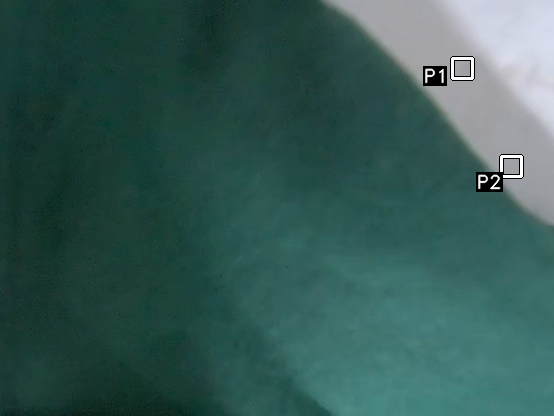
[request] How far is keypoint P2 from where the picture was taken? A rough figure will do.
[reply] 4 inches
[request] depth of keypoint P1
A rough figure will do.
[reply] 3 inches
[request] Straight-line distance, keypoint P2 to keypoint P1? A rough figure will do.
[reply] 1 inch
